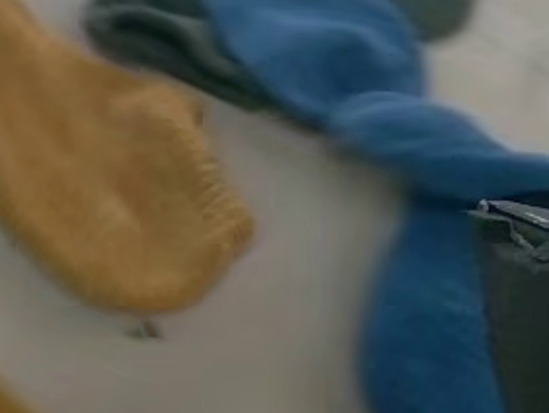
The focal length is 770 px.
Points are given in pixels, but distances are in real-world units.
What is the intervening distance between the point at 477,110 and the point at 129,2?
134 mm

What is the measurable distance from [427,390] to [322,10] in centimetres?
15.0

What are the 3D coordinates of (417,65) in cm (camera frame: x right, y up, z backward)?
(5.2, 5.2, -29.2)

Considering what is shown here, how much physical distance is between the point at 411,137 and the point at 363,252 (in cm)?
4.6

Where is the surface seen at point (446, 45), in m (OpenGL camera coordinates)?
(0.068, 0.065, -0.319)

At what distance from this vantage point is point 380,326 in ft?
0.669

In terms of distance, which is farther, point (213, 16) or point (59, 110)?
point (213, 16)

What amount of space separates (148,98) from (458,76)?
132mm

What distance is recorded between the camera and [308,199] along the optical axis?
0.814 ft

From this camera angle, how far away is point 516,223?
9.7 cm

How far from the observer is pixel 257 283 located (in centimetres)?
22.1

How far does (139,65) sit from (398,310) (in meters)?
0.129

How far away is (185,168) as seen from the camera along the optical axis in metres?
0.223

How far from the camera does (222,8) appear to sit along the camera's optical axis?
0.276 meters

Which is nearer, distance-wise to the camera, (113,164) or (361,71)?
(113,164)

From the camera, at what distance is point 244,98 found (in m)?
0.268

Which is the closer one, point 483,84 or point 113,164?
point 113,164

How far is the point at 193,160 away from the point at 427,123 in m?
0.083

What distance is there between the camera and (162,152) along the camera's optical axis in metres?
0.223

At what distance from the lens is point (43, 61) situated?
211mm

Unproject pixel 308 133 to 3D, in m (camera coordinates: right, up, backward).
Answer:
(0.011, 0.025, -0.269)
